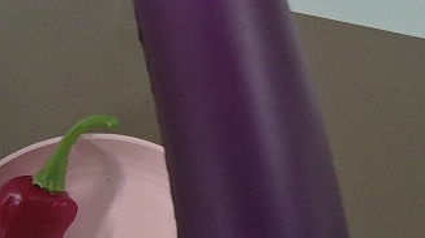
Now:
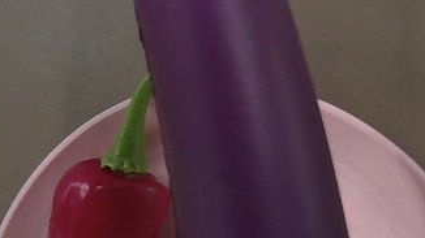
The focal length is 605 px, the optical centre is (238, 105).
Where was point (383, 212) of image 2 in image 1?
out of view
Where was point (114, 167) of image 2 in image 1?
[41, 185]
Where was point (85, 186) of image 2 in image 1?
[19, 197]
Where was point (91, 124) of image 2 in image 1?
[27, 150]
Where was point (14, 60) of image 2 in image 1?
out of view
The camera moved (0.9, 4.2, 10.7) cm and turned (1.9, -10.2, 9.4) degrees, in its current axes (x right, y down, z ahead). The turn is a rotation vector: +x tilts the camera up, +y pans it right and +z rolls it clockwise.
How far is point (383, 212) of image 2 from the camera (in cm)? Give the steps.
Same point in image 1: out of view, so can't triangulate
Depth ≈ 22.0 cm
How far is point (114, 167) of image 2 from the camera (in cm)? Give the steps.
Same point in image 1: (41, 185)
Lens distortion: small
Corrected for the turn = (41, 185) rotated by (-1.9, 10.2, -9.4) degrees = (170, 224)
Parallax in y = 224 - 167 = 57 px
Pixels from centre = 224 - 105 = 119 px
Depth = (focal length · move down - pixels from centre · move ahead) / parallax = (605 · 4.2 - 119 · 10.7) / 57 = (2541 - 1273.3) / 57 = 1267.7 / 57 = 22.2 cm
